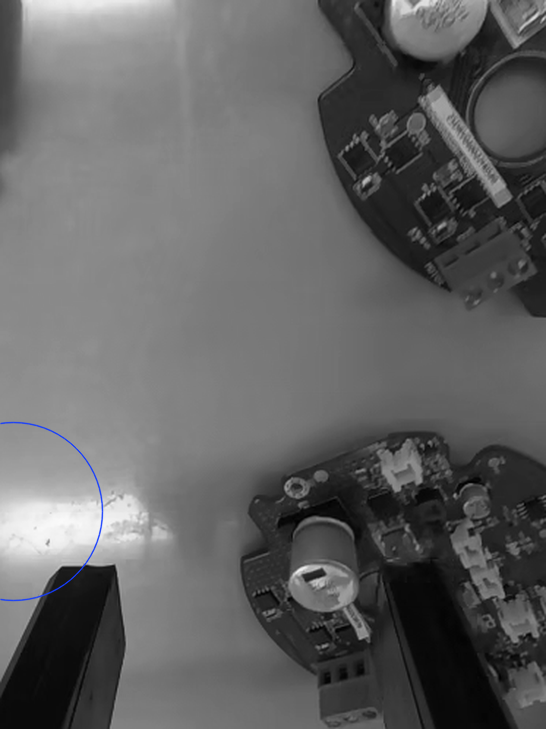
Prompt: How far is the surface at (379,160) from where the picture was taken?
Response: 11.6 centimetres.

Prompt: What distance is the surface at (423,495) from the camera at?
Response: 14.5 centimetres.

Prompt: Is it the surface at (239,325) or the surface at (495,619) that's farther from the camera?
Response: The surface at (495,619).

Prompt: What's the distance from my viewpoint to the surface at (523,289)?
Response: 12.8 centimetres.

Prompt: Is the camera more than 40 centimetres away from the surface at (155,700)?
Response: No.

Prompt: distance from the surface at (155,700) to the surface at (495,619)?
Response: 10.2 centimetres.

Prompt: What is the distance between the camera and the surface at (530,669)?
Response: 16.9 centimetres.

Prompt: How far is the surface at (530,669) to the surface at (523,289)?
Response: 11.0 centimetres.

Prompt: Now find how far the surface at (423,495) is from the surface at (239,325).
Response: 6.2 centimetres.

